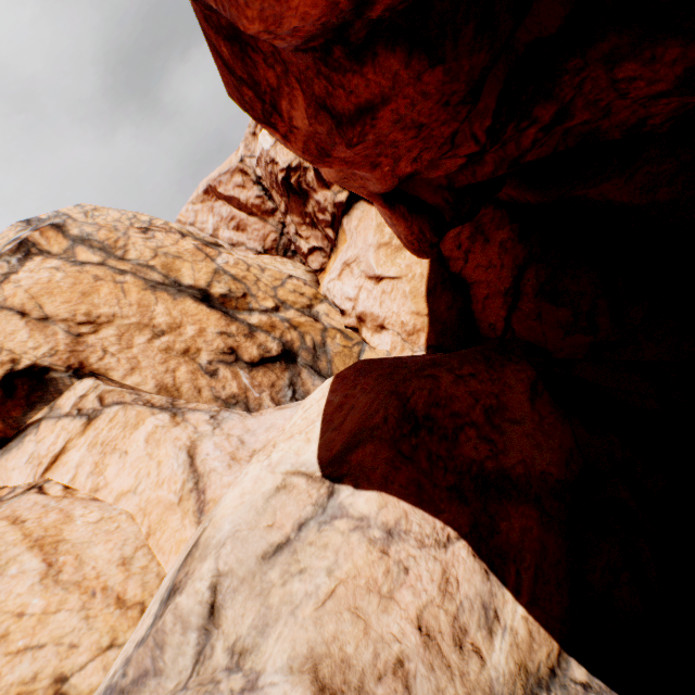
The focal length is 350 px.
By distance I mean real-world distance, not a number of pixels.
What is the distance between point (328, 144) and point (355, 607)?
197 inches

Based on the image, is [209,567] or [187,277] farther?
[187,277]

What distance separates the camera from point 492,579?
3.33m

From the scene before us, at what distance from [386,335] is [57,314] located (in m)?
15.1

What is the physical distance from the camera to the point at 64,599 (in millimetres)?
6504

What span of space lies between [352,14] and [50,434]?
13818mm

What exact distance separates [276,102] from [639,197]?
13.7m

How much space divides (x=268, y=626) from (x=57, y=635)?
243 inches

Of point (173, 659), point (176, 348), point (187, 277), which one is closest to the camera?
point (173, 659)

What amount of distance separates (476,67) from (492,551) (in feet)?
15.9

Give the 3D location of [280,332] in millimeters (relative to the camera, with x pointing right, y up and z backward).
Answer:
(-3667, 805, -19078)

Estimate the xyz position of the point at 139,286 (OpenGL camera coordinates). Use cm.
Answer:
(-991, 292, -1656)

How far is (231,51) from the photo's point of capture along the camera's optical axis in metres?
3.52

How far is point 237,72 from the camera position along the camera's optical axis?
3723mm

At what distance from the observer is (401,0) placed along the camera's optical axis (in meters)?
2.54

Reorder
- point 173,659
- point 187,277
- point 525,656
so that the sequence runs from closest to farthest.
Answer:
point 173,659 → point 525,656 → point 187,277

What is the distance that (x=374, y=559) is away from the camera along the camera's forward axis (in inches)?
113

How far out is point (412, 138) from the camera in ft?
15.9

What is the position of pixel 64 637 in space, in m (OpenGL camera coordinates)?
(-4.88, -5.02, -6.00)

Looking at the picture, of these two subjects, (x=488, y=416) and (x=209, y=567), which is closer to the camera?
(x=209, y=567)

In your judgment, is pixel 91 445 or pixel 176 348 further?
pixel 176 348

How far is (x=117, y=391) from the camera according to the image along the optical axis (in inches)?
457

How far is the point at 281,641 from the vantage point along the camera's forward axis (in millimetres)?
2613
